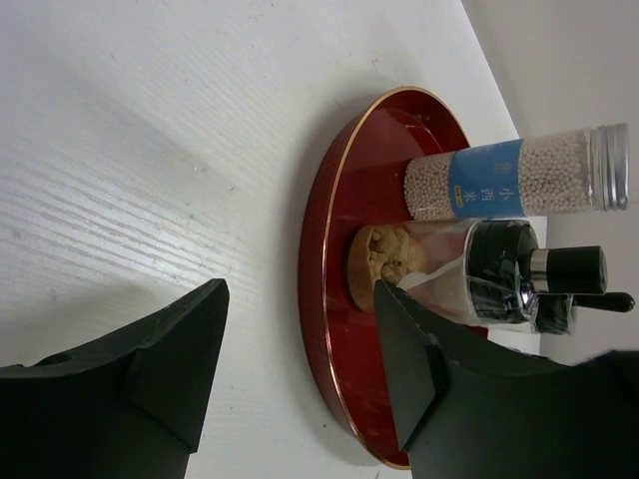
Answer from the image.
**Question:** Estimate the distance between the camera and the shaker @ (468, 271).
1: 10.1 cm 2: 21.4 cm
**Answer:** 2

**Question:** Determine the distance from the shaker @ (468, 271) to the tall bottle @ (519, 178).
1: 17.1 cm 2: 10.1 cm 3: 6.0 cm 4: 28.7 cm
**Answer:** 2

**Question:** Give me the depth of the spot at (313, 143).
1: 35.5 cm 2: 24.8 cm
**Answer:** 2

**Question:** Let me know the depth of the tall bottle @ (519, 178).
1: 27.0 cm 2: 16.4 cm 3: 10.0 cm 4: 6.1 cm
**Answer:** 1

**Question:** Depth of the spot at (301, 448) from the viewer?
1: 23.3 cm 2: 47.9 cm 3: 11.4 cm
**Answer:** 1

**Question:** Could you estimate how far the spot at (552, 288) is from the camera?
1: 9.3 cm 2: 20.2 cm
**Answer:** 2

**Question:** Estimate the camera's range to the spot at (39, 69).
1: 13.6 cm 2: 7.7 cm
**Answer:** 1

